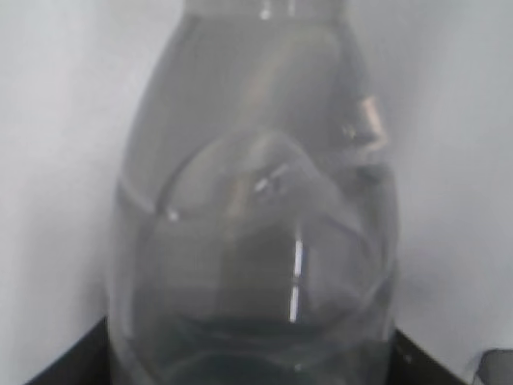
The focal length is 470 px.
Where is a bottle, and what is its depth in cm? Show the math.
Pixel: (253, 241)
Opposite edges: (113, 231), (397, 231)
Span in the image = 397 - 113 = 284 px
True span ≈ 7.6 cm
Depth = focal length * true span / span in the image = 470 * 7.6 / 284 = 12.6 cm
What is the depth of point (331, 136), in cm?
11.9
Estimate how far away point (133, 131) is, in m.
0.116
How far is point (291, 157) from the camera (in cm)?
12.2
